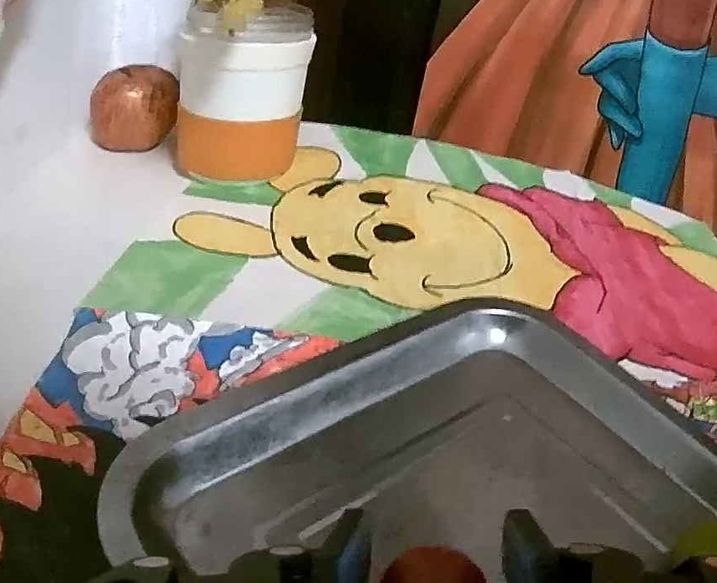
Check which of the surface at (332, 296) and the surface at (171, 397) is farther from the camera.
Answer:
surface at (332, 296)
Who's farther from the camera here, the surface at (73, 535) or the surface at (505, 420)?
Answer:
surface at (505, 420)
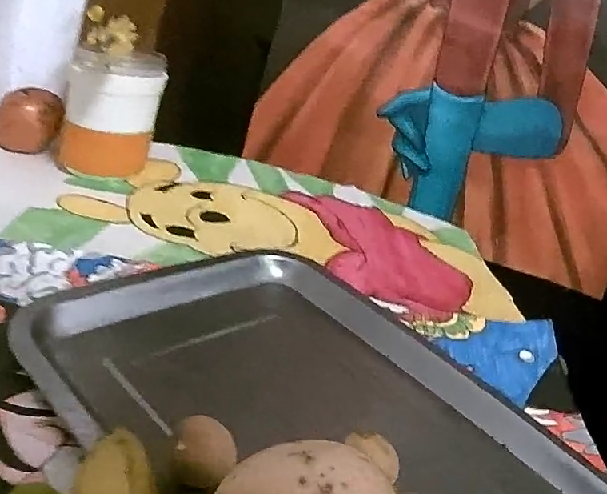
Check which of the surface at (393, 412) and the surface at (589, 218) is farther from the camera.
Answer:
surface at (589, 218)
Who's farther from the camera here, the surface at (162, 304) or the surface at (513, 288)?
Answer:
surface at (513, 288)
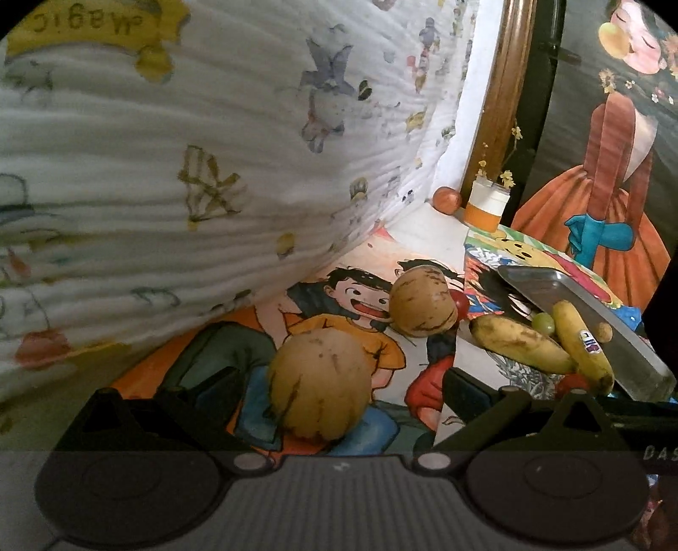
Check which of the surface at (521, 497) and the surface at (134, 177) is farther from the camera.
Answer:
surface at (134, 177)
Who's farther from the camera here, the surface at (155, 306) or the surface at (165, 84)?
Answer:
surface at (155, 306)
